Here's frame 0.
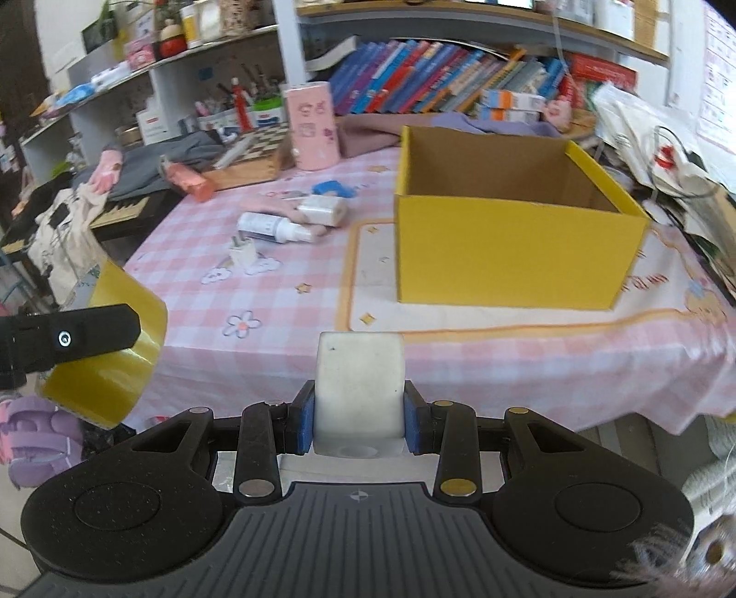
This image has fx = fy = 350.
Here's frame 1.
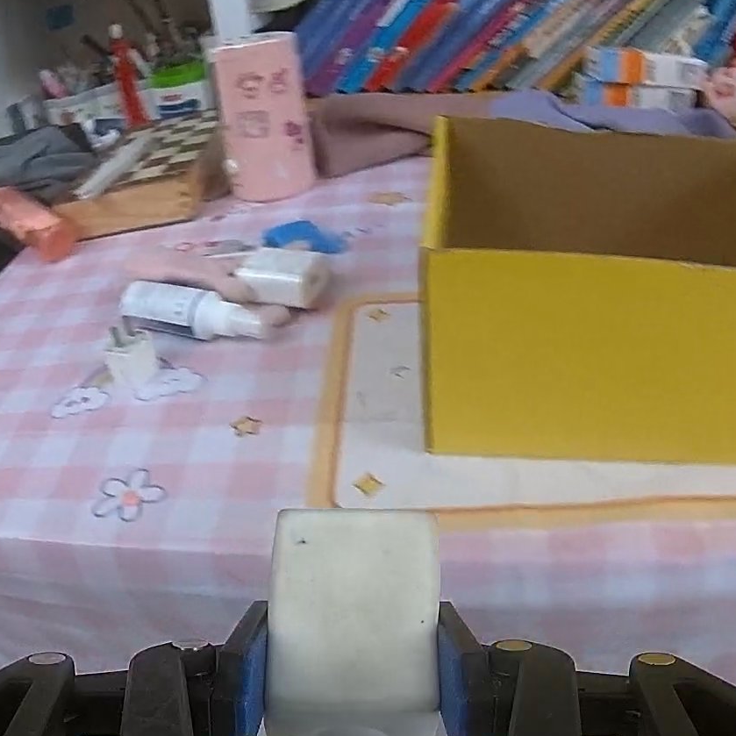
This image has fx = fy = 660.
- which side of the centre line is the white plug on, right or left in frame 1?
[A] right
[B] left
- B
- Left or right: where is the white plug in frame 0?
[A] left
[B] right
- A
